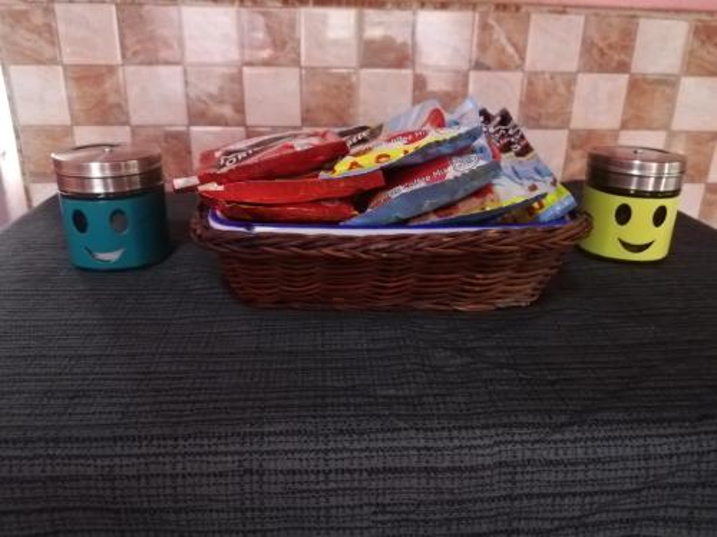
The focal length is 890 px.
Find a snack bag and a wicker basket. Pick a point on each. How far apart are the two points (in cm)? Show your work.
Snack bag: pixel (291, 189), depth: about 58.6 cm
Wicker basket: pixel (392, 268), depth: about 59.2 cm
Offset in the image plane: about 8.4 cm
Depth offset = 59.2 - 58.6 = 0.6 cm
Total distance = sqrt(offset in the image plane^2 + depth offset^2) = sqrt(8.4^2 + 0.6^2) = 8.4 cm
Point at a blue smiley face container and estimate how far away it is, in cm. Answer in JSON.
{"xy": [112, 205], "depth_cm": 64.5}
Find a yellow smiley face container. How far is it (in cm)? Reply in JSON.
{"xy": [631, 202], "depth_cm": 68.6}
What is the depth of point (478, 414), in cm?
50.4
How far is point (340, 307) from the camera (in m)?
0.614
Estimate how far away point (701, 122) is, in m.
0.913
